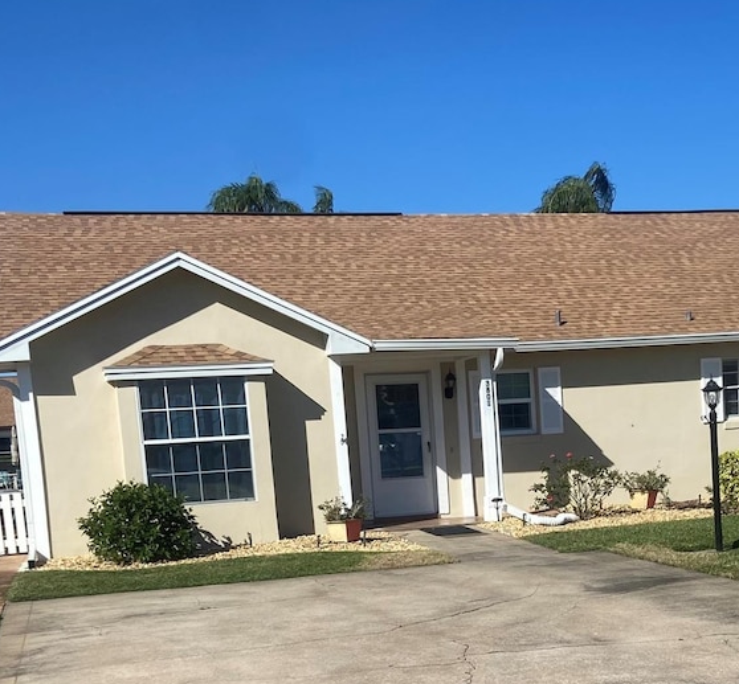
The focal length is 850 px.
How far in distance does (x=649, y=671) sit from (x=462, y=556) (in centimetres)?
514

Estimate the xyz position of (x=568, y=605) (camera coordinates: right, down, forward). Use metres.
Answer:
(1.75, 2.31, 7.42)

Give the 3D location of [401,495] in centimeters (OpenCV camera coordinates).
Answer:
(54, 254, 1407)

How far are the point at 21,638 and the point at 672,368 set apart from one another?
11.3 meters

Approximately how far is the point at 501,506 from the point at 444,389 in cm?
217

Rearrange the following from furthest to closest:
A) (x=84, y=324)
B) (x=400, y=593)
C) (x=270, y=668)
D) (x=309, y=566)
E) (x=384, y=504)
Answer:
(x=384, y=504), (x=84, y=324), (x=309, y=566), (x=400, y=593), (x=270, y=668)

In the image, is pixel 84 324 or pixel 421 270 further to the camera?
pixel 421 270

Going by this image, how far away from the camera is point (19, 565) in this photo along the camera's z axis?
38.5 feet

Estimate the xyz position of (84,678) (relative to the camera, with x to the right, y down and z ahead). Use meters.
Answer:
(-2.01, 2.37, 6.00)

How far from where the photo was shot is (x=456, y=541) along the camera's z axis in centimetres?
1160

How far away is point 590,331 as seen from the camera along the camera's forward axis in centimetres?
1438

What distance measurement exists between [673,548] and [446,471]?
474cm

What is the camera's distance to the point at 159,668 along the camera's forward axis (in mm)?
6087

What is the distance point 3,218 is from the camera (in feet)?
51.2

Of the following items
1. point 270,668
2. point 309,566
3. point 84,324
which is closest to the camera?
point 270,668

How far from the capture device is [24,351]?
37.3ft

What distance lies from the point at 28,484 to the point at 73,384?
153 cm

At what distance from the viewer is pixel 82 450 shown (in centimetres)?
1174

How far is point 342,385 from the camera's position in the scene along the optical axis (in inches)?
513

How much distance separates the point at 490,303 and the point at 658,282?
11.9ft

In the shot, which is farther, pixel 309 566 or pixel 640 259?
pixel 640 259

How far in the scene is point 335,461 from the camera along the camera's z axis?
41.8 feet

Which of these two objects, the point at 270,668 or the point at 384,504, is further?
the point at 384,504
